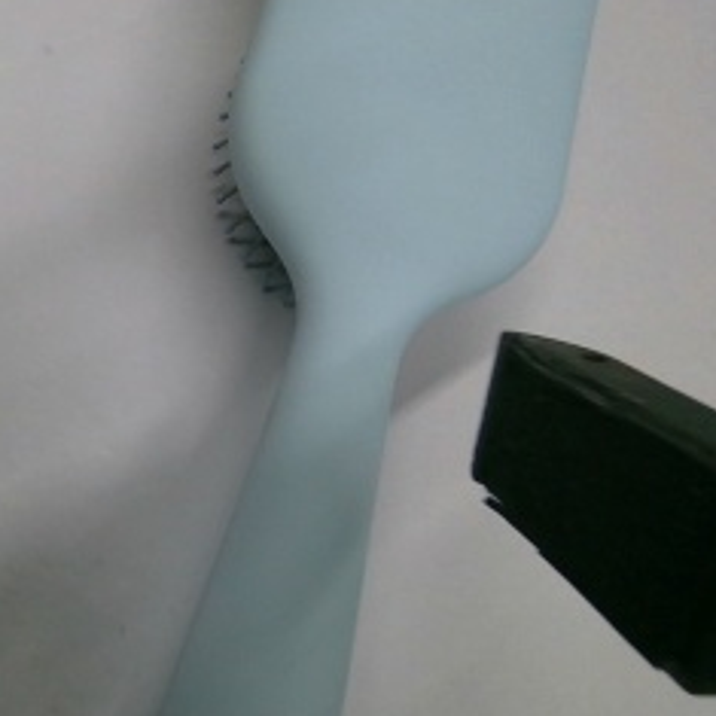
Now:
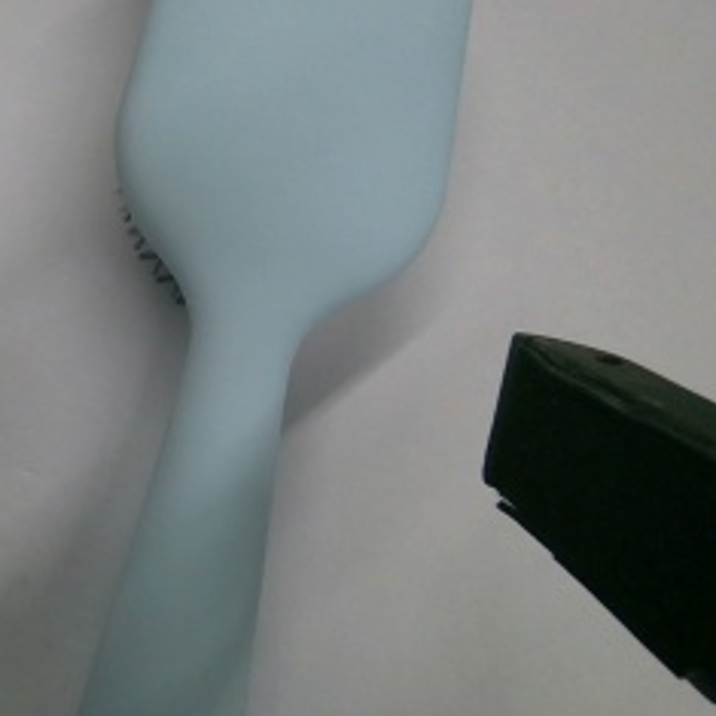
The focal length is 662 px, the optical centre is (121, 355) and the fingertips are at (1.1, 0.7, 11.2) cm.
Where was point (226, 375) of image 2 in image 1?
[337, 365]
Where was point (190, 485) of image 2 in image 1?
[291, 474]
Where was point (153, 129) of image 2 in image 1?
[273, 110]
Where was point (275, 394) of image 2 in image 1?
[384, 388]
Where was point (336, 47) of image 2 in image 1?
[464, 41]
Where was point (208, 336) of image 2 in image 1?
[320, 324]
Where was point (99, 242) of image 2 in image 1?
[187, 224]
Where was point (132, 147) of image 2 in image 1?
[247, 130]
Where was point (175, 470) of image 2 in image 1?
[277, 457]
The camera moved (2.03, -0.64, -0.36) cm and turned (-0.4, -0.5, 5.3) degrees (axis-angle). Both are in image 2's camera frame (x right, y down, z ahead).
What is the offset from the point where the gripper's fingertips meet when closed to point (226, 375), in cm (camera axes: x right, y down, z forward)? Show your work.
Match in image 1: (337, 365)
Lens distortion: small
Without the rotation = (337, 365) rotated by (0.4, 0.5, -5.3) degrees = (343, 340)
Shift in x = 343 - 226 = 117 px
Pixels from centre = 343 - 121 = 222 px
Depth = (focal length × move right - pixels from centre × move ahead) / shift = (662 × 2.03 - 222 × (-0.36)) / 117 = (1343.86 - (-79.92)) / 117 = 1423.78 / 117 = 12.2 cm
Right of the camera = (x - centre x) × depth / focal length = (226 - 121) × 12.2 / 662 = 1.9 cm
Down from the camera = (y - centre y) × depth / focal length = (375 - 355) × 12.2 / 662 = 0.4 cm
From the fingertips = (right, down, depth) - fingertips = (1.9, 0.4, 12.2) - (1.1, 0.7, 11.2) = (0.8, -0.3, 1.0) cm
Would closing now pinch that exact spot? maybe
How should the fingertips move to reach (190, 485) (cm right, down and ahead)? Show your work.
Match in image 1: (291, 474)
Lens distortion: small
Without the rotation = (291, 474) rotated by (0.4, 0.5, -5.3) degrees = (307, 453)
Shift in x = 307 - 190 = 117 px
Pixels from centre = 307 - 121 = 186 px
Depth = (focal length × move right - pixels from centre × move ahead) / shift = (662 × 2.03 - 186 × (-0.36)) / 117 = (1343.86 - (-66.96)) / 117 = 1410.82 / 117 = 12.1 cm
Right of the camera = (x - centre x) × depth / focal length = (190 - 121) × 12.1 / 662 = 1.3 cm
Down from the camera = (y - centre y) × depth / focal length = (485 - 355) × 12.1 / 662 = 2.4 cm
From the fingertips = (right, down, depth) - fingertips = (1.3, 2.4, 12.1) - (1.1, 0.7, 11.2) = (0.2, 1.7, 0.9) cm
Would closing now pinch that exact spot? no
